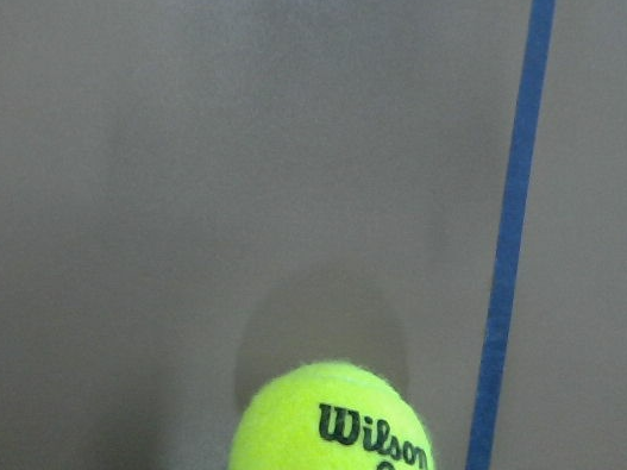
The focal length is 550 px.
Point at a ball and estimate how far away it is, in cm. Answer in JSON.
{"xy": [328, 415], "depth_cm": 17.0}
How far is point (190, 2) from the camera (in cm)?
22.1
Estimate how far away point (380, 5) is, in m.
0.228
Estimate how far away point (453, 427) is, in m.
0.224
